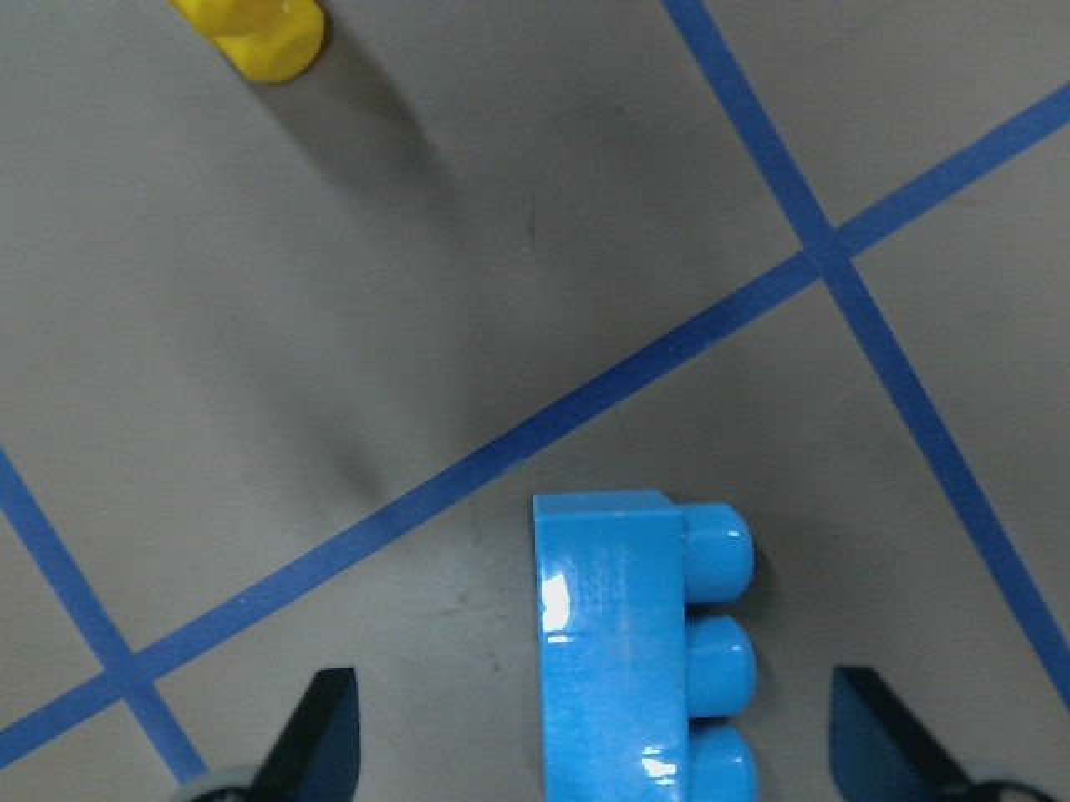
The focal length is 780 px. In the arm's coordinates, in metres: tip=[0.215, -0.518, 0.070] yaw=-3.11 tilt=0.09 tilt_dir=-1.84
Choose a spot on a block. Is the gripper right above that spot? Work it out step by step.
Block: pixel (611, 652)
Where the gripper would land: (585, 623)
Error right in the image: about 0.007 m
Error up in the image: about -0.007 m
Image right, in the arm's axes = (cos(yaw), sin(yaw)) = (cos(-3.11), sin(-3.11)) = (-1.000, -0.032)
Image up, in the arm's axes = (-sin(yaw), cos(yaw)) = (0.032, -1.000)
Move = error right * image right + error up * image up = 0.007 * (-1.000, -0.032) + (-0.007) * (0.032, -1.000) = (-0.007, 0.007) m
Goal = tip + move = (0.215, -0.518) + (-0.007, 0.007) = (0.208, -0.511) m
Length of the move = sqrt((-0.007)^2 + 0.007^2) = 0.010 m
Lined up (within 0.02 m)? 0.010 < 0.02, so yes
